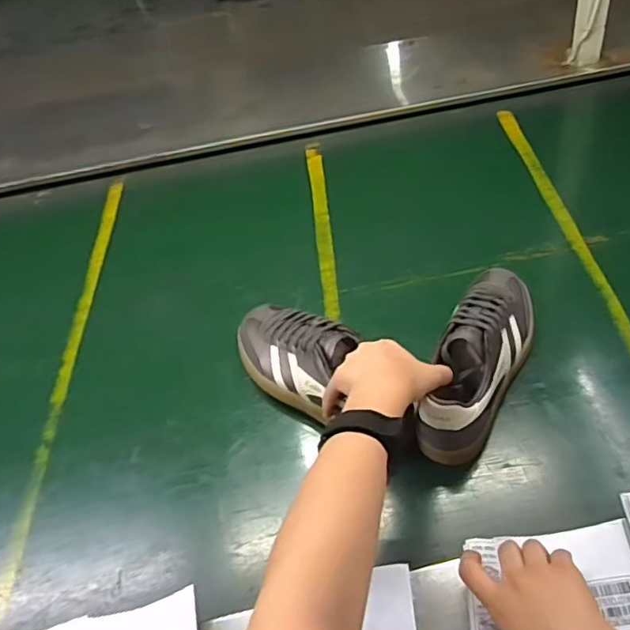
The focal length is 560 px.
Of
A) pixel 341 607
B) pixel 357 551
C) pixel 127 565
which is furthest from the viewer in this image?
pixel 127 565

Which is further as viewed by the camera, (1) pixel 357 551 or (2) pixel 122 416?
(2) pixel 122 416

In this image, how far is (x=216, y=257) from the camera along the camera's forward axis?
874 mm

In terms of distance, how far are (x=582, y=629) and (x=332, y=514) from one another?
0.181 m

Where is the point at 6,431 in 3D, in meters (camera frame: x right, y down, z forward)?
(-0.358, 0.139, 0.743)

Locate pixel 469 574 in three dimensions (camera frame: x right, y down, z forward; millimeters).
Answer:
(124, 205, 430)

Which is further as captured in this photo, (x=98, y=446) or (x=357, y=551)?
(x=98, y=446)

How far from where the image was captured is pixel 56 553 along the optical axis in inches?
24.56

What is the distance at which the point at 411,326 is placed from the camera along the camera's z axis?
2.266 ft

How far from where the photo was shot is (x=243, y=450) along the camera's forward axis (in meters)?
0.648

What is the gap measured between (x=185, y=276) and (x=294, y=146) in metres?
0.325

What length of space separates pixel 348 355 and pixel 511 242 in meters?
0.348

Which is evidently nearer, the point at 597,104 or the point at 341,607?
the point at 341,607

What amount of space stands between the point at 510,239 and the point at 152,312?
511 mm

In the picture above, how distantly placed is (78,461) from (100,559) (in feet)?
0.397

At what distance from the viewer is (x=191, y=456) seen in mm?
661

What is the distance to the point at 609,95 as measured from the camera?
1031 mm

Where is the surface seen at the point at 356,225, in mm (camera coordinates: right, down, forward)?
(66, -135, 847)

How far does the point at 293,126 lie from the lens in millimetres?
1042

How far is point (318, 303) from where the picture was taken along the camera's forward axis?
0.761 meters

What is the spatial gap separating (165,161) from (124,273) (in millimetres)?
271

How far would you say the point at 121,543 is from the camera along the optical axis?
0.615 meters

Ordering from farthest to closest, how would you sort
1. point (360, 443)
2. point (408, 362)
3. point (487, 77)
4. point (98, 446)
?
point (487, 77) → point (98, 446) → point (408, 362) → point (360, 443)
